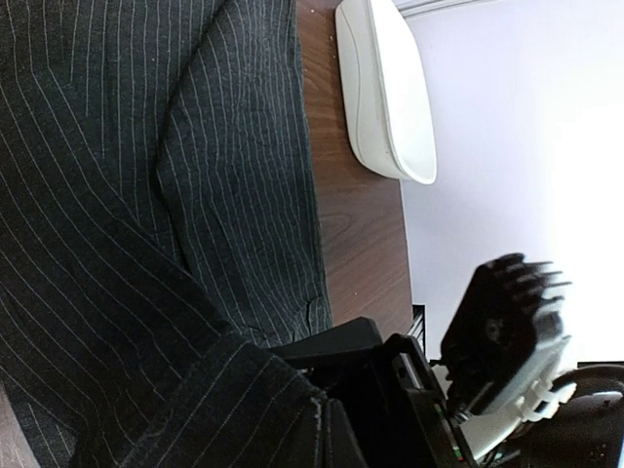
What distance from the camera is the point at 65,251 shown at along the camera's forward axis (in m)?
0.152

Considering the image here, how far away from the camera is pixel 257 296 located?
0.281m

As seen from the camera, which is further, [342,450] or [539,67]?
[539,67]

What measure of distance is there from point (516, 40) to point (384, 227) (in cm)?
51.7

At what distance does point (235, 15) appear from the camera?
241mm

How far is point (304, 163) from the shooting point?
1.188ft

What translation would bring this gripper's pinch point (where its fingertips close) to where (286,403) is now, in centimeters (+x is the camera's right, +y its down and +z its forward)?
(-1.3, 0.0, 0.8)

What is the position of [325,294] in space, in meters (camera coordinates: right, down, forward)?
(0.006, 0.061, 0.389)

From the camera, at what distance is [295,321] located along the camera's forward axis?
1.100 feet

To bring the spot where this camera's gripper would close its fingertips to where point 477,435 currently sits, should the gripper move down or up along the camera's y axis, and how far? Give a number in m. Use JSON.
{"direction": "down", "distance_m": 0.042}

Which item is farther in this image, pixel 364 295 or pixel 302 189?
pixel 364 295

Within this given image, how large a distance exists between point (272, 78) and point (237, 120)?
9.0 cm

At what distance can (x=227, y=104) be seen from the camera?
0.828 ft

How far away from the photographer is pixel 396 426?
4.89 inches

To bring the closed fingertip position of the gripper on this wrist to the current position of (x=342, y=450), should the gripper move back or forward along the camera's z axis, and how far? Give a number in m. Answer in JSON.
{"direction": "back", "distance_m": 0.029}

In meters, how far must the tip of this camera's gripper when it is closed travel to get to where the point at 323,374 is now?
0.050

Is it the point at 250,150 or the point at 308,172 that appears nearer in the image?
the point at 250,150

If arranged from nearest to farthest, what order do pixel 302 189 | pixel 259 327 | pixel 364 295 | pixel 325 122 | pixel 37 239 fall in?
pixel 37 239, pixel 259 327, pixel 302 189, pixel 325 122, pixel 364 295

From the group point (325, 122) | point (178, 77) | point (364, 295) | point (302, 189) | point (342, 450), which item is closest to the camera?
point (342, 450)

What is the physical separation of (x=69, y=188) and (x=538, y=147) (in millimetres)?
748

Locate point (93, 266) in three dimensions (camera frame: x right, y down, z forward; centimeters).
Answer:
(-12.9, 1.3, 15.6)

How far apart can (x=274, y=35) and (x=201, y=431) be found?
0.386 metres

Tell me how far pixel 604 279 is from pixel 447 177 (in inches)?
16.92

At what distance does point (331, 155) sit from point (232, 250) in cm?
23.0

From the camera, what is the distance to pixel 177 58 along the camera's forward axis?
0.218 metres

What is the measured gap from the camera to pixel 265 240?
0.998 ft

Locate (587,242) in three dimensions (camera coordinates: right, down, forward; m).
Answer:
(0.563, -0.004, 0.534)
